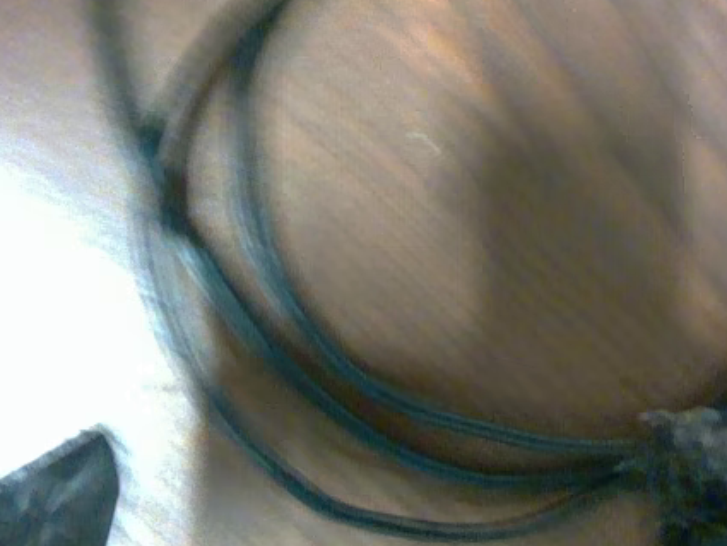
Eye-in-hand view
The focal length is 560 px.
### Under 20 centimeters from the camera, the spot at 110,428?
yep

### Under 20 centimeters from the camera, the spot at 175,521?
yep

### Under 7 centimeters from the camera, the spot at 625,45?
nope

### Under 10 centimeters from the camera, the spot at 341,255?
nope

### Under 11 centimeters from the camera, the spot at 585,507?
nope

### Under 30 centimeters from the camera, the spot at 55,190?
yep

